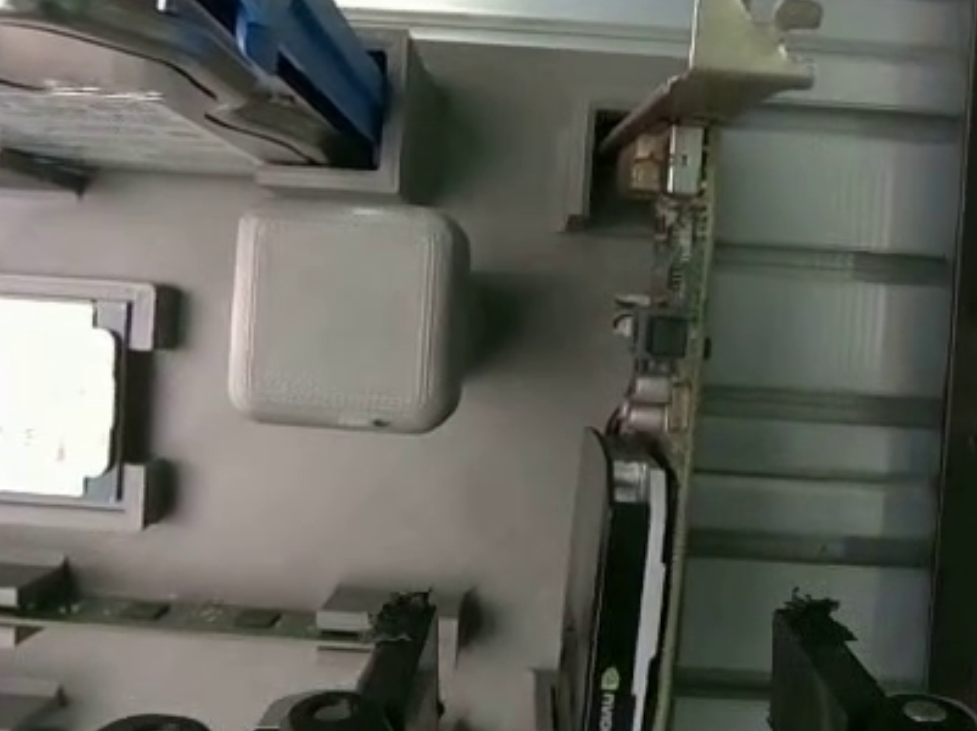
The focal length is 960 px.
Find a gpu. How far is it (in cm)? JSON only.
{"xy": [634, 598], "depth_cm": 18.6}
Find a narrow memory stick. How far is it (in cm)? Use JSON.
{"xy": [144, 603], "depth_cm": 25.4}
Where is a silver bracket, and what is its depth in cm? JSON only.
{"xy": [739, 64], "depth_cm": 14.0}
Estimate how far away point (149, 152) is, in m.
0.218
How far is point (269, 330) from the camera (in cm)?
12.0
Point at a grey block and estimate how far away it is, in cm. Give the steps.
Position in the image: (349, 317)
Opposite edges: (231, 310), (470, 321)
Apparent size = sqrt((470 - 231)^2 + (321 - 310)^2) = 239 px
Actual size ≈ 3.0 cm
Distance = focal length * actual size / apparent size = 960 * 3.0 / 239 = 12.1 cm
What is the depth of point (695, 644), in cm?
26.9
